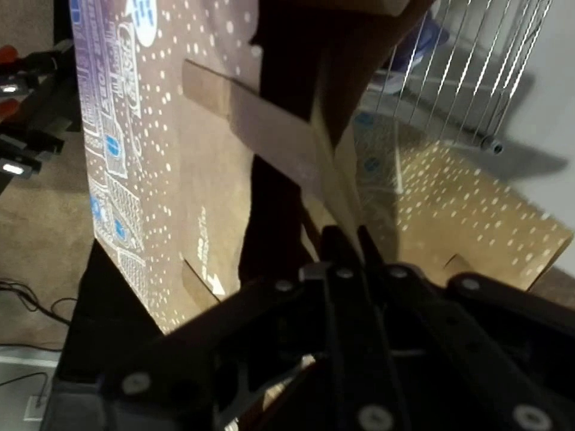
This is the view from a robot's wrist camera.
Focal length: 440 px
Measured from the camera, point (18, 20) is 128.7 cm away.
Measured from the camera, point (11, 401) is 173.8 cm away.
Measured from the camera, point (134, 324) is 141.2 cm away.
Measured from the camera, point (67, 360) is 120.4 cm away.
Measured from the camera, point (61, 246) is 177.2 cm away.
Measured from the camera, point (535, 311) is 11.0 cm away.
